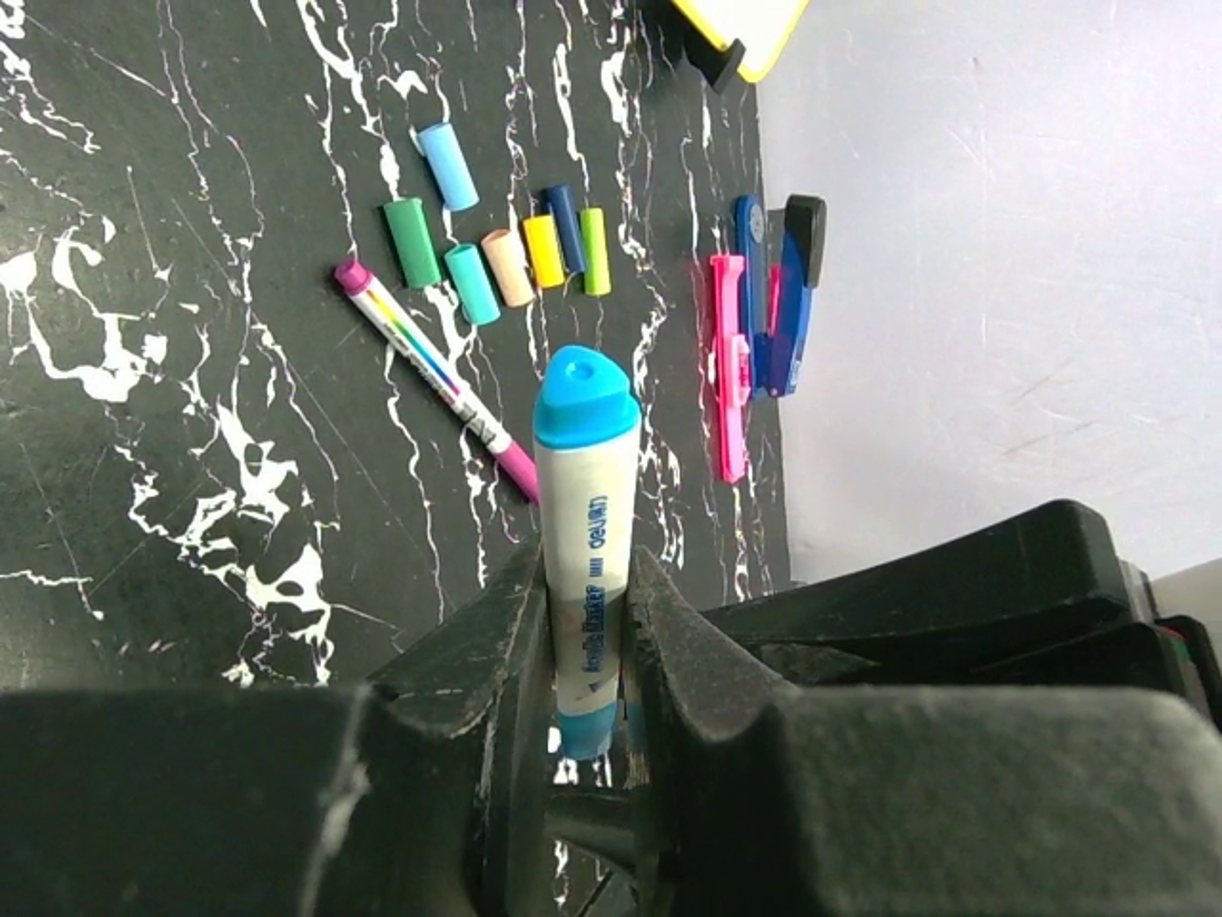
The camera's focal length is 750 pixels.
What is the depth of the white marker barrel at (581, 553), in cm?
11.3
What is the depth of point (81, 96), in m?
0.179
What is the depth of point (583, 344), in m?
0.377
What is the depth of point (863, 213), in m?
0.605
